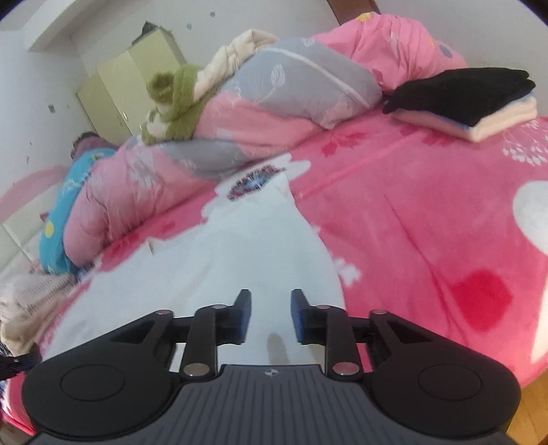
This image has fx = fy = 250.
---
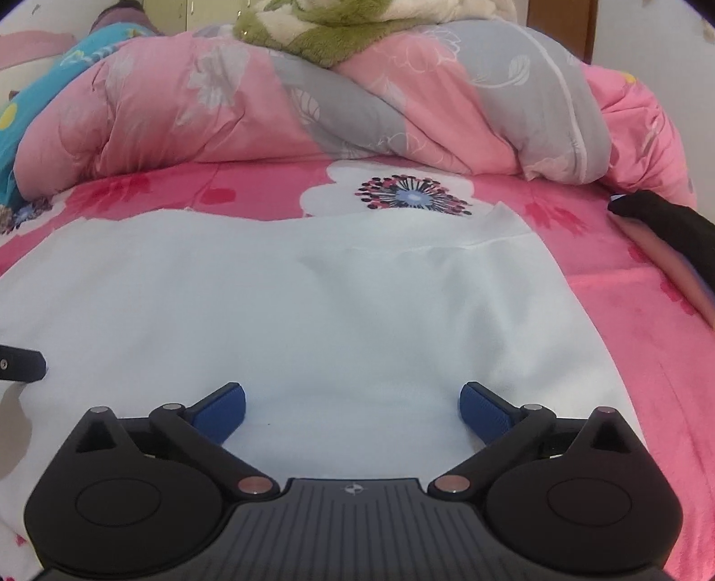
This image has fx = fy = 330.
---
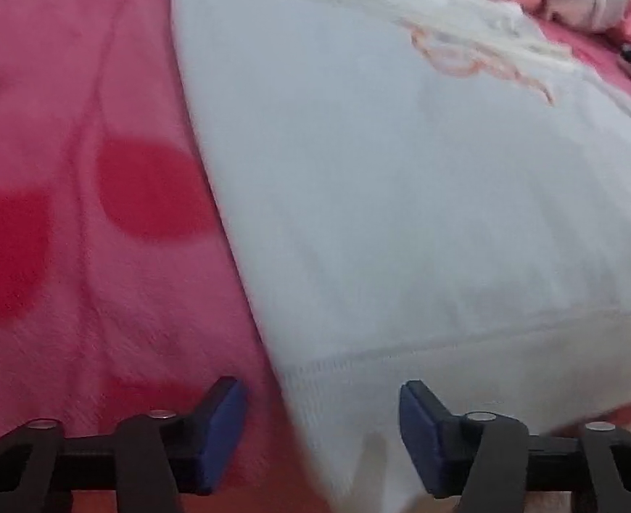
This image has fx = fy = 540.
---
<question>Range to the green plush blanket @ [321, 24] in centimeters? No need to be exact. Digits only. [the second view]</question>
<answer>34</answer>
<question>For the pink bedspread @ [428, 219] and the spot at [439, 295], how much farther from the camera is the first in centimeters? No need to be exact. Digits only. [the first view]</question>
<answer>6</answer>
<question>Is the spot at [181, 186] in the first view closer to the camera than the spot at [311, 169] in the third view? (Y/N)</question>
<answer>N</answer>
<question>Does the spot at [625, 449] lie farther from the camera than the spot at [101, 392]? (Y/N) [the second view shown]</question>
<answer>N</answer>
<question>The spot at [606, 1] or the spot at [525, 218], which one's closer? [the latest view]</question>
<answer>spot at [525, 218]</answer>
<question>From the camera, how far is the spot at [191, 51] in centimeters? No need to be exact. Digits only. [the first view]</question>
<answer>202</answer>
